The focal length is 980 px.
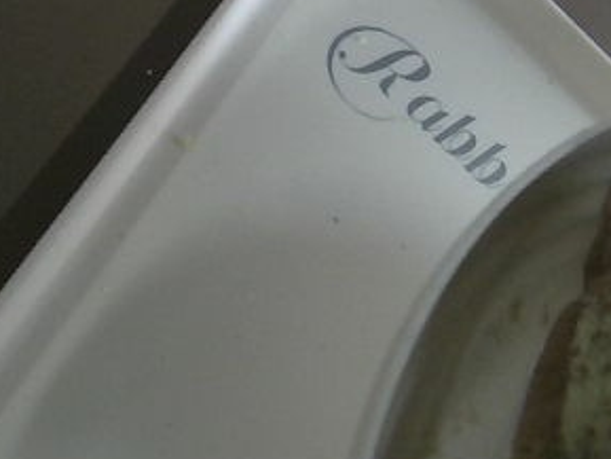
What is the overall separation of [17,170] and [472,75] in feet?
0.411

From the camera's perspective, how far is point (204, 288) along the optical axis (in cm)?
20.8

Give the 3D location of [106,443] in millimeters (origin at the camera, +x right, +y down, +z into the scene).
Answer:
(-38, 40, 191)

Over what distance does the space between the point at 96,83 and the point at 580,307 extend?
0.111 meters

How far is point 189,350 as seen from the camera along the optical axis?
8.01 inches

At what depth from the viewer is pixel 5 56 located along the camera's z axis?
19.6 cm

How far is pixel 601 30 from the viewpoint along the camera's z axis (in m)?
0.296

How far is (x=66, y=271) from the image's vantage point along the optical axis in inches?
7.45

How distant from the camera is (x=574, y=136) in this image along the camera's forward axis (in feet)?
0.905

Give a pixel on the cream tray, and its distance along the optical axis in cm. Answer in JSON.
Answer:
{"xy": [212, 311], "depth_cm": 20.8}

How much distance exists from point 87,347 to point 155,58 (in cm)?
6.5

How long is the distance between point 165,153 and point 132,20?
0.104 ft

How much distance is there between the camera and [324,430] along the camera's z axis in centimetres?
21.7

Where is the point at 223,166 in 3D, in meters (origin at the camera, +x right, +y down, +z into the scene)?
(-0.018, -0.014, 0.216)

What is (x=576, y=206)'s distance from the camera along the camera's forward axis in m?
0.193

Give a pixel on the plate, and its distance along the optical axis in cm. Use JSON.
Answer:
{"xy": [468, 415], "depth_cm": 17.9}

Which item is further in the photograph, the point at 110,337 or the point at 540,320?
the point at 110,337

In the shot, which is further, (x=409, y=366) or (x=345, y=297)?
(x=345, y=297)

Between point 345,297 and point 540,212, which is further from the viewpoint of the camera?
point 345,297
